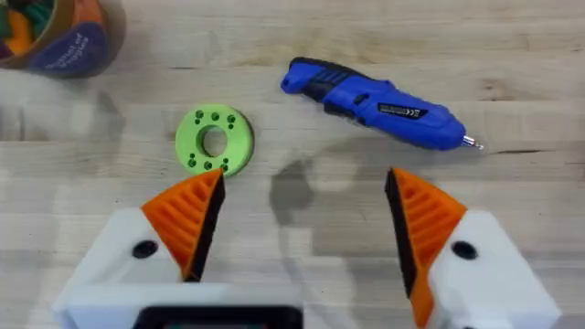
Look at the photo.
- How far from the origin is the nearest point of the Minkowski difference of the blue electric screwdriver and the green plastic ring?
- 0.055 meters.
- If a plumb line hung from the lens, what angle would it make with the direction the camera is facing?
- 6°.
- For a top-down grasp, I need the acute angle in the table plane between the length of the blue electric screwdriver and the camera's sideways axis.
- 22°.
